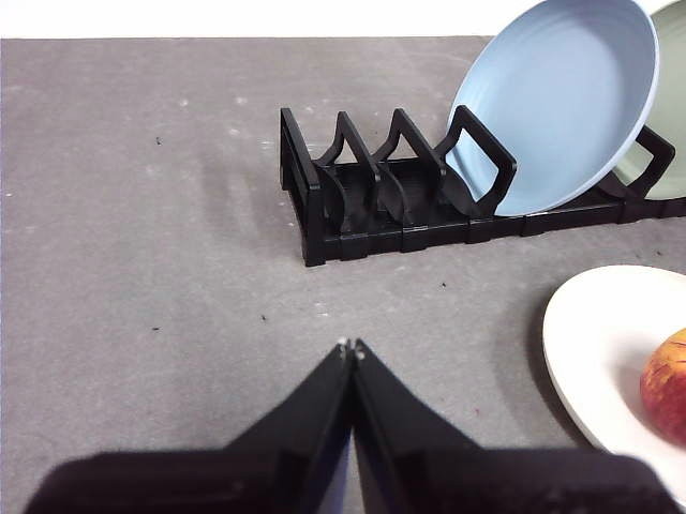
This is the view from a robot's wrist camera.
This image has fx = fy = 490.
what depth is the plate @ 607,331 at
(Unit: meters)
0.365 meters.
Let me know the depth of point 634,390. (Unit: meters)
0.330 meters.
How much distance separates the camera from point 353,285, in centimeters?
39.0 centimeters.
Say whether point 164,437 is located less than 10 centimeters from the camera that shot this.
No.
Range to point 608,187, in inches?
18.8 inches.
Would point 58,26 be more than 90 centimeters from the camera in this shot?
No.
